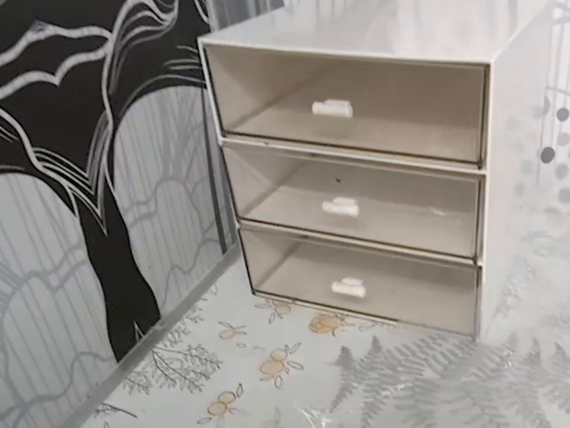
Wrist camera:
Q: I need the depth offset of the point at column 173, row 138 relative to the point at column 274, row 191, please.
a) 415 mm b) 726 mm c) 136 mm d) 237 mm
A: c
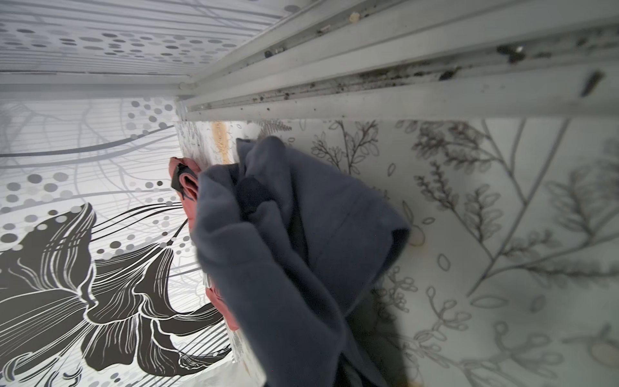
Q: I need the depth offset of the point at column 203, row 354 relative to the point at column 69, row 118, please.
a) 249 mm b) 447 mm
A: a
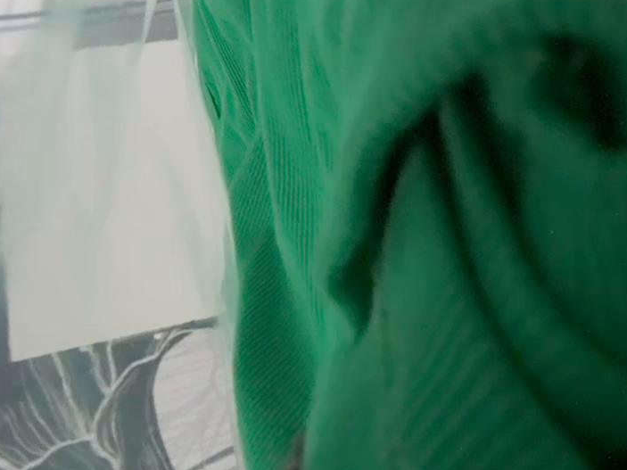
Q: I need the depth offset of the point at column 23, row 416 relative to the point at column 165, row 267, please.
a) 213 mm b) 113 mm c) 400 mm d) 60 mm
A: a
